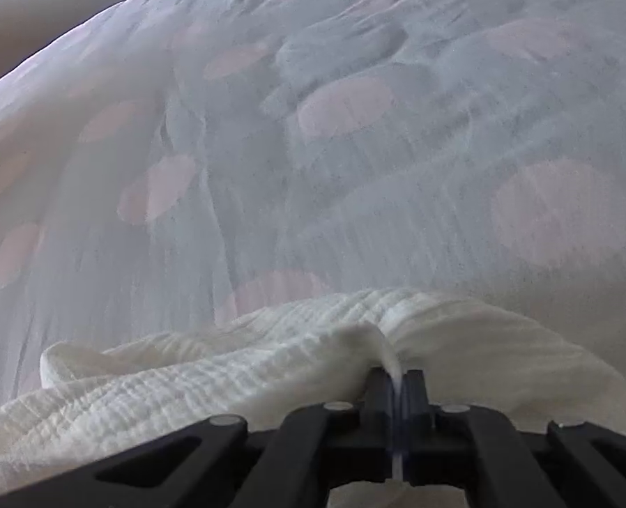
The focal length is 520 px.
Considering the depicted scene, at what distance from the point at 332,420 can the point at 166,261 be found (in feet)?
0.77

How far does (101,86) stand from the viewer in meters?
0.60

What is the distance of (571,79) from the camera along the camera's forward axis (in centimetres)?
29.4

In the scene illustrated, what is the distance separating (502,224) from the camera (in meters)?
0.24

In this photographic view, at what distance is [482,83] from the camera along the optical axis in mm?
321

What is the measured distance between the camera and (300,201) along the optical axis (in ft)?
0.99

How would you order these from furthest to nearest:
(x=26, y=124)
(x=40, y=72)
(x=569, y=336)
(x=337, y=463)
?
(x=40, y=72) → (x=26, y=124) → (x=569, y=336) → (x=337, y=463)

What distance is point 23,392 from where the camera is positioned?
0.28 meters

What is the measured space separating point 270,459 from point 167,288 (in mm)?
228

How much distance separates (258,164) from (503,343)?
23.6cm

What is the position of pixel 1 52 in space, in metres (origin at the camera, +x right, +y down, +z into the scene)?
(-1.311, -0.803, 1.751)

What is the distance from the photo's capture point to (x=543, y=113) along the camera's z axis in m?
0.28

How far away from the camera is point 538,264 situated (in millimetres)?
214

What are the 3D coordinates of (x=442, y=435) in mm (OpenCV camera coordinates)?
(23, 34, 92)

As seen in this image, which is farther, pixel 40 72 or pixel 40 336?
pixel 40 72

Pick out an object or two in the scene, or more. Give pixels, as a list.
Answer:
- white garment (284, 375)

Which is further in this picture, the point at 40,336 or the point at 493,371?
the point at 40,336

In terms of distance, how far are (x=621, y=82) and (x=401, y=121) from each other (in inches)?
5.73
